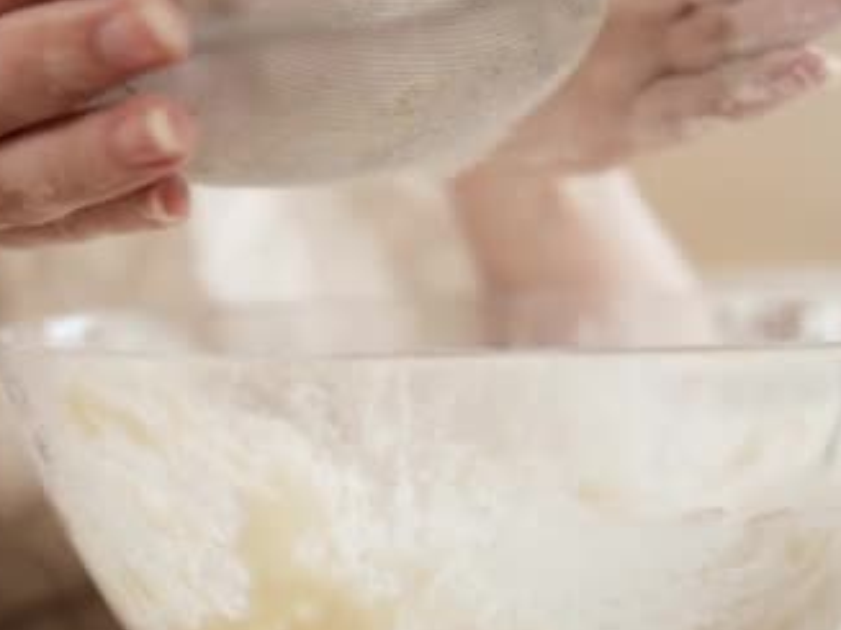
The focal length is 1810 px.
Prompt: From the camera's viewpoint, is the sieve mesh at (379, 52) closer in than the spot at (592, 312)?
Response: Yes.

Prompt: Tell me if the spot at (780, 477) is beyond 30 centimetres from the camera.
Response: Yes.

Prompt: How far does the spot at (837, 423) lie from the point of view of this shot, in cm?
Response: About 39.6 centimetres.

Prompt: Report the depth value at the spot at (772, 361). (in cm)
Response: About 38.0 centimetres.

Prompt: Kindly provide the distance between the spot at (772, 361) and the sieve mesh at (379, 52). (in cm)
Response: About 11.8 centimetres.

